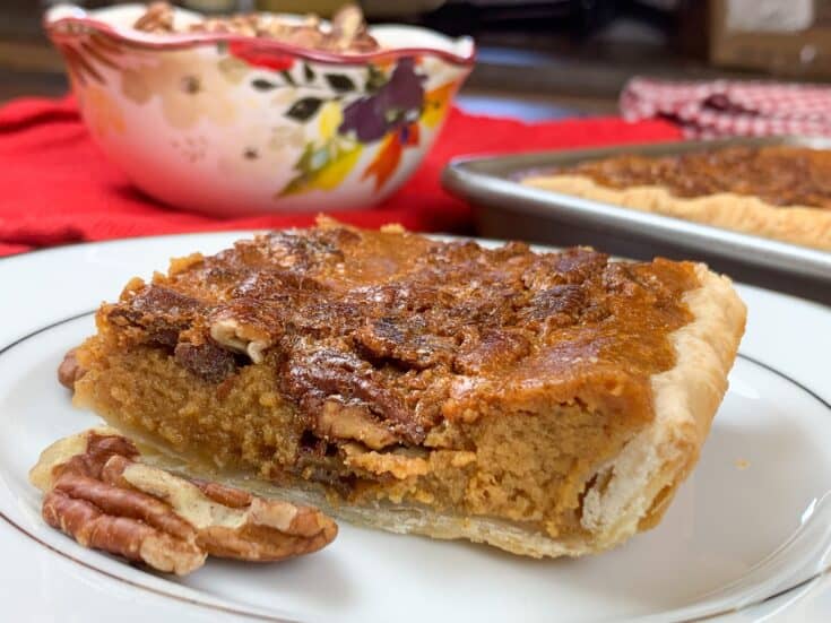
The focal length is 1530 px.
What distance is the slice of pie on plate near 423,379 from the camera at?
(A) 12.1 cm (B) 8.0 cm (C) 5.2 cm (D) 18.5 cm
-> D
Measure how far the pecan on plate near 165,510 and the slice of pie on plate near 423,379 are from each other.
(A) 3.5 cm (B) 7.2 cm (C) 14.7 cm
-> A
